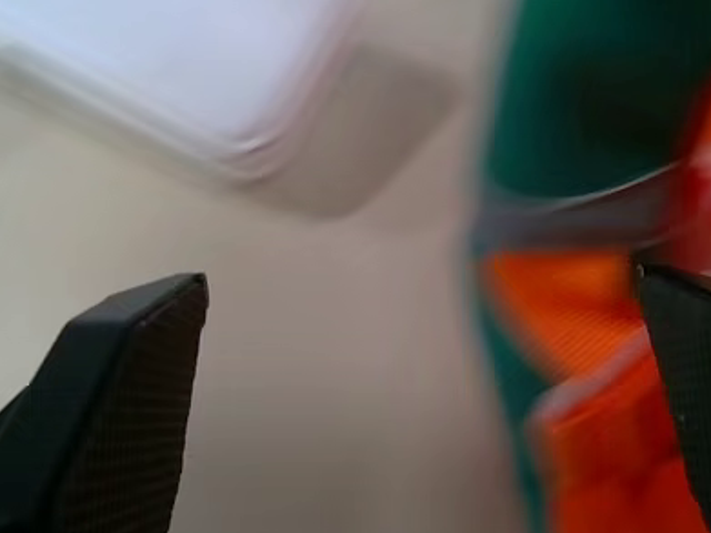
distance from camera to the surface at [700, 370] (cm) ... 8
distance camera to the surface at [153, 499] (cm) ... 8
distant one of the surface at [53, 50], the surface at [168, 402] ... surface at [53, 50]
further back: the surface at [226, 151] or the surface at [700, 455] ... surface at [226, 151]
